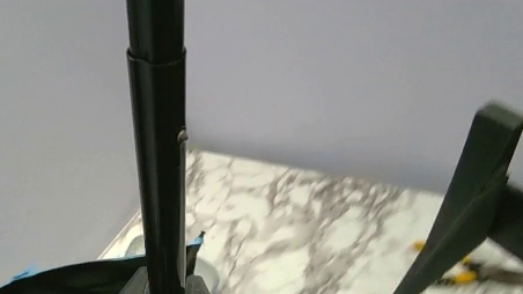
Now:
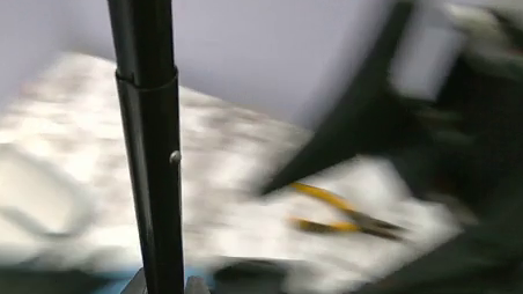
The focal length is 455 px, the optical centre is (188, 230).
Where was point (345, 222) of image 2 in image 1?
[465, 273]
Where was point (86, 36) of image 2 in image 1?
[198, 137]
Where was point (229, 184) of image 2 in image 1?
[342, 250]
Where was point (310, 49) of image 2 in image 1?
[402, 118]
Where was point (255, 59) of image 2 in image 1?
[350, 134]
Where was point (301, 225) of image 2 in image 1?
hidden
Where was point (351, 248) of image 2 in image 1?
out of view
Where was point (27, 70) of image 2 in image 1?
hidden
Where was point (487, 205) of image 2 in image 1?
out of view
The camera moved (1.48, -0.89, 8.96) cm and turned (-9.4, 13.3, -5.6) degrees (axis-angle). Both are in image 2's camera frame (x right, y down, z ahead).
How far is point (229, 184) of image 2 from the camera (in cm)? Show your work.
Same point in image 1: (342, 250)
Lens distortion: small
Corrected for the turn = (342, 250) rotated by (9.4, -13.3, 5.6) degrees = (232, 185)
Shift in x = 232 - 229 = 3 px, too small to triangulate
Depth by eye: about 67.6 cm
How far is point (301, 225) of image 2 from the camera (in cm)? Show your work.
Same point in image 1: hidden, so can't triangulate
Depth by eye: about 63.6 cm
